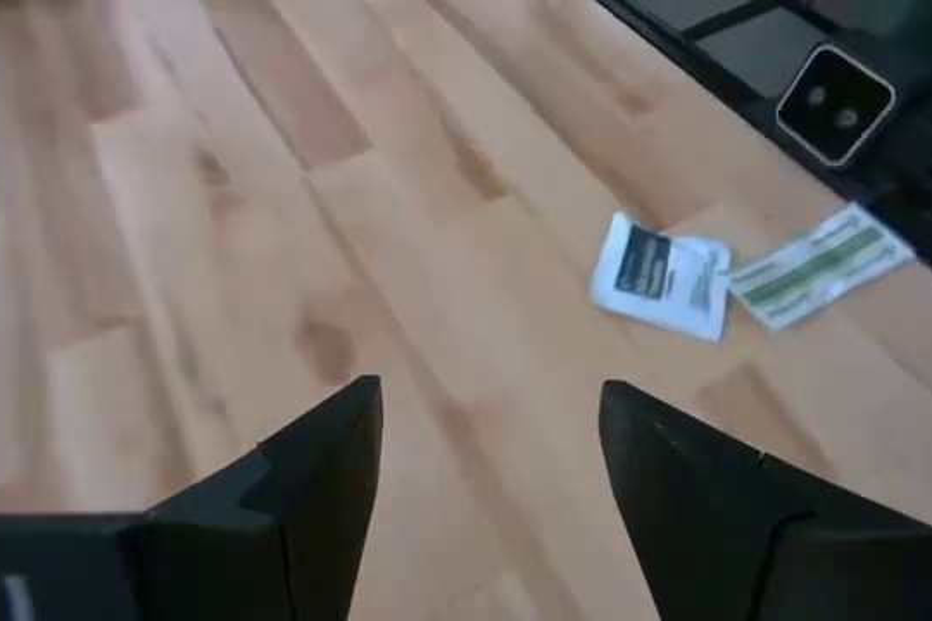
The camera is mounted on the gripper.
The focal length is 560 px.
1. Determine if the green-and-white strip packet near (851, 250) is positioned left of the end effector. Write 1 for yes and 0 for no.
0
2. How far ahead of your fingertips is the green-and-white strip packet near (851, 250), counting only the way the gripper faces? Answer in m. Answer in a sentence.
In the pointing direction, the distance still to close between the jaws and the green-and-white strip packet near (851, 250) is 0.152 meters.
